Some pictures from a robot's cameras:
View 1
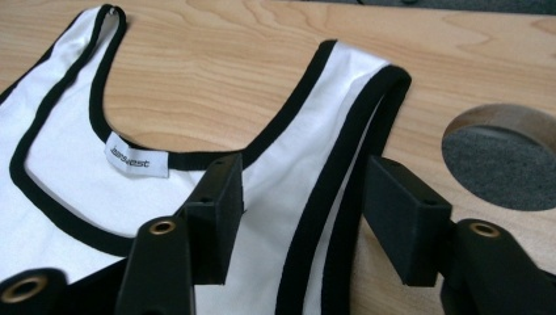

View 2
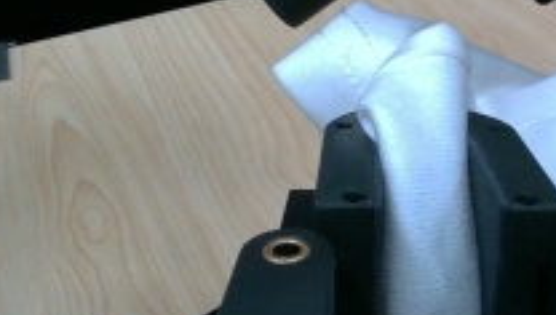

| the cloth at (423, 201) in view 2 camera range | 3.3 in |
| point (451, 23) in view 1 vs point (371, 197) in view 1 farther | point (451, 23) in view 1 |
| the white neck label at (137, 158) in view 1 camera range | 6.2 in |
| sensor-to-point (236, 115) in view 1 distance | 6.4 in |
